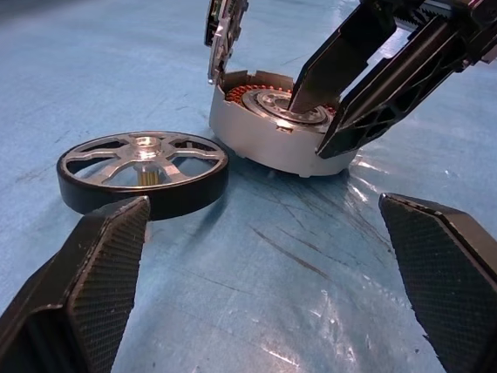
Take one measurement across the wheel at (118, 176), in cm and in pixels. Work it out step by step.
Actual size ~ 7.6 cm
Opposite edges: (58, 176), (228, 176)
Apparent size = 228 - 58 = 170 px
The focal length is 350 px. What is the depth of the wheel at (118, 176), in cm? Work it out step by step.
Distance = focal length * actual size / apparent size = 350 * 7.6 / 170 = 15.6 cm
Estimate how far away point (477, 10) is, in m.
0.124
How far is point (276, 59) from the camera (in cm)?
35.8
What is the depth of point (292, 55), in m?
0.367
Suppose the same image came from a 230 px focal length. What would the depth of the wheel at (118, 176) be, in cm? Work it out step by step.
Distance = focal length * actual size / apparent size = 230 * 7.6 / 170 = 10.3 cm
